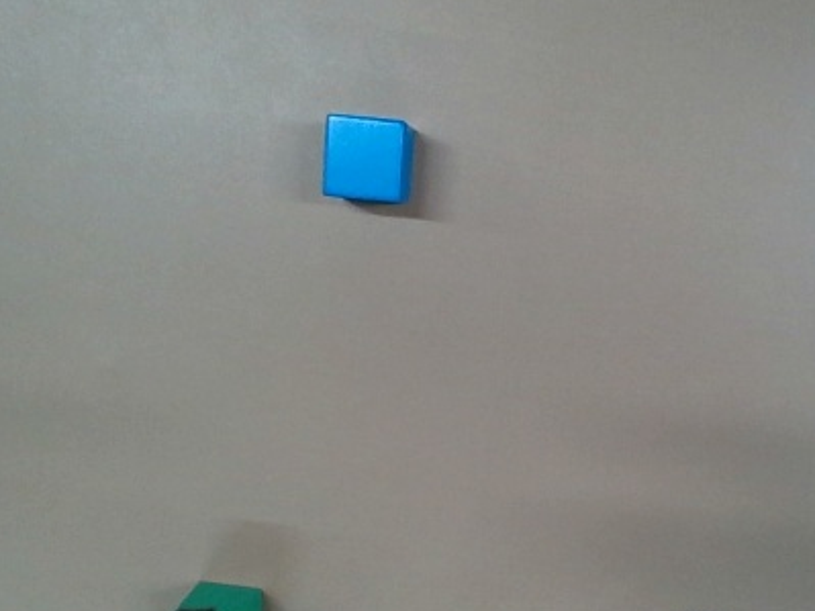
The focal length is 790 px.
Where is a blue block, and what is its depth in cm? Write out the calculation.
Pixel: (366, 158)
Opposite edges: (324, 155), (414, 164)
Apparent size = sqrt((414 - 324)^2 + (164 - 155)^2) = 90 px
Real size ≈ 5.5 cm
Depth = focal length * real size / apparent size = 790 * 5.5 / 90 = 48.3 cm
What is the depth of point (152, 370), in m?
0.559
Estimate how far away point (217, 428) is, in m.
0.567
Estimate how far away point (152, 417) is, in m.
0.565
